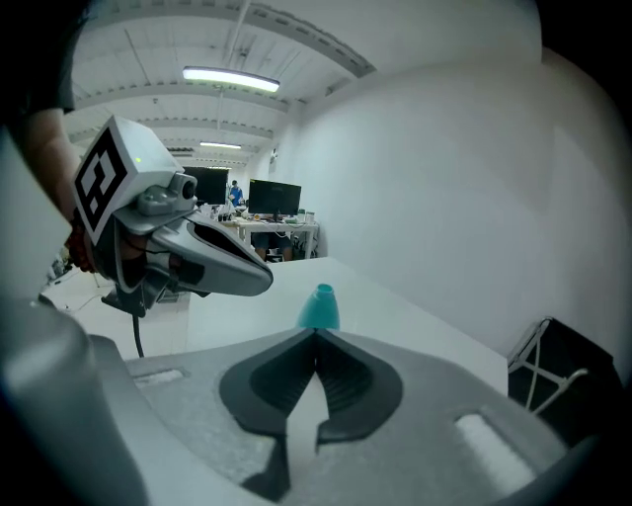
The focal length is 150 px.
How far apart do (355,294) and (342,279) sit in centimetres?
9.5

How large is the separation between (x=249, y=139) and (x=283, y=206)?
11.548ft

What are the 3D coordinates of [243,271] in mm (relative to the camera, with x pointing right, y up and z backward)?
(-62, -16, -117)

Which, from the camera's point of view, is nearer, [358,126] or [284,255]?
[358,126]

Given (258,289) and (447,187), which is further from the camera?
(447,187)

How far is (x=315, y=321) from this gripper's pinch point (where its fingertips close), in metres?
0.083

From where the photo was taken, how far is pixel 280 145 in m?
2.189

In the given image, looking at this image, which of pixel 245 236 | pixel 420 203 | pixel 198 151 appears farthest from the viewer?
pixel 198 151

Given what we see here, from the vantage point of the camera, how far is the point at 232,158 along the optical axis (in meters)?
4.090

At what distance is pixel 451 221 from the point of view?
0.744m

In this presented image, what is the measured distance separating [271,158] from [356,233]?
2.354 meters

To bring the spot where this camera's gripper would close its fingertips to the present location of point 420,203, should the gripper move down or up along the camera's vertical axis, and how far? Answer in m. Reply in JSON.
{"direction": "up", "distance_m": 0.392}

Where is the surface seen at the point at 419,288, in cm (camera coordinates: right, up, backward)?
(74.0, -26.5, -95.1)

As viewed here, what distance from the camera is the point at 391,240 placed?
111.1cm

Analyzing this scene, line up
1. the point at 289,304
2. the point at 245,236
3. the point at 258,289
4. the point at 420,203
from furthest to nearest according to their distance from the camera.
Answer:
the point at 245,236 > the point at 420,203 > the point at 289,304 > the point at 258,289

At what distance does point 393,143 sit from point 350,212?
72.5 cm

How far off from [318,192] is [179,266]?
1.854m

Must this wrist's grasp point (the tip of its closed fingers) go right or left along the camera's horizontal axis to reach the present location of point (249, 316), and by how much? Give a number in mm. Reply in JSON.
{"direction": "left", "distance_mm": 141}

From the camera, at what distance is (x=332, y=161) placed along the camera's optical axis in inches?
60.42

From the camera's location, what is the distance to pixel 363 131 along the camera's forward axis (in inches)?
45.64

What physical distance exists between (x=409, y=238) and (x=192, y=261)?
1.187 metres

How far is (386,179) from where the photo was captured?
1.075 meters

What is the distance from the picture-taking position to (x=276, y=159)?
92.99 inches

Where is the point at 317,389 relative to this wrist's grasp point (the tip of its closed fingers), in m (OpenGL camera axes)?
(0.007, -0.152, -0.069)

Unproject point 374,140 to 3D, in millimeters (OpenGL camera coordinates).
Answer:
(503, 976, -1090)

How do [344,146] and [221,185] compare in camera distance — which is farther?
[344,146]

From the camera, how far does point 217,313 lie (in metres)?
0.278
